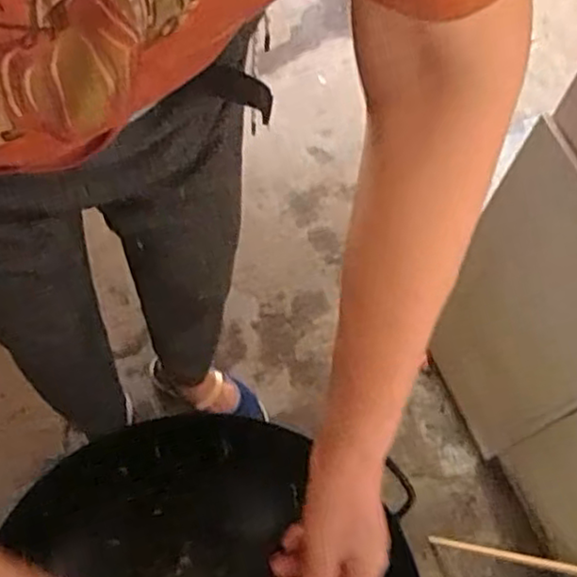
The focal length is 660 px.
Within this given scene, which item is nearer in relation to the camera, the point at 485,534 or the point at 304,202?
the point at 485,534

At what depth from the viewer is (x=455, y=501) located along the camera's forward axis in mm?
1239

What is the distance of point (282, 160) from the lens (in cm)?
158.4

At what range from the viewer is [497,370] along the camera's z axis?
1.11 meters

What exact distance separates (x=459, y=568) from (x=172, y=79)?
1094 mm

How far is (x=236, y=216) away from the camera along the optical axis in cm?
77.7

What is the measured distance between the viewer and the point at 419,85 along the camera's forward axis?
369 mm

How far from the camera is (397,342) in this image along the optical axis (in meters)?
0.40

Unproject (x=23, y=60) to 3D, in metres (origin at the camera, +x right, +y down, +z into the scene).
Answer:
(-0.111, -0.091, 0.293)

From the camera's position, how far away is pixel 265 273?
1424mm

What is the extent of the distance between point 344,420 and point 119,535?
43.4 cm

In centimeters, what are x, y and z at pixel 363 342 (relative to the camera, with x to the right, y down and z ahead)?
(4.6, 3.7, 40.7)

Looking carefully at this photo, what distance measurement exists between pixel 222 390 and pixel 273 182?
536 mm

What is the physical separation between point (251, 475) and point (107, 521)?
0.17 metres

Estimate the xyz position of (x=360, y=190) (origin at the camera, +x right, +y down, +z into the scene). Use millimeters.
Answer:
(43, -54, 411)

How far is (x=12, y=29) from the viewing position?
10.91 inches

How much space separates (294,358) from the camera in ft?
4.42

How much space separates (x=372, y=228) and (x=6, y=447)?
3.698ft

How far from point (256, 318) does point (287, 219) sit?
25.1 cm
